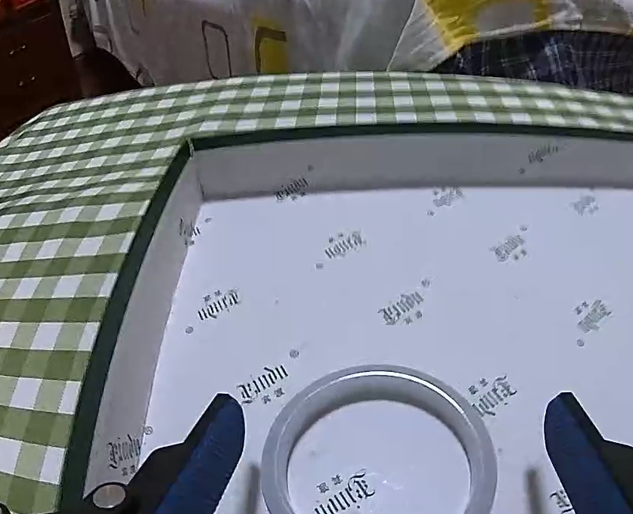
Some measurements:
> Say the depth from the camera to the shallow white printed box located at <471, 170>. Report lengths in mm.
Seen from the camera, the shallow white printed box located at <471, 170> lies at a depth of 217 millimeters.
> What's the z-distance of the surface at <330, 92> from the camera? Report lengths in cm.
The distance between the lens and the surface at <330, 92> is 35.7 centimeters.
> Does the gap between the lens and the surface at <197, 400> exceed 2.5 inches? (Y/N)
Y
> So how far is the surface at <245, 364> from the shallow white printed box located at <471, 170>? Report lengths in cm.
The surface at <245, 364> and the shallow white printed box located at <471, 170> sit about 14.1 centimeters from each other.
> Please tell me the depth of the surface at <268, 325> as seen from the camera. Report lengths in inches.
The surface at <268, 325> has a depth from the camera of 6.8 inches.
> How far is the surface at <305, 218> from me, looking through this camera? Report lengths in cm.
From the lens, the surface at <305, 218> is about 21.5 centimeters away.
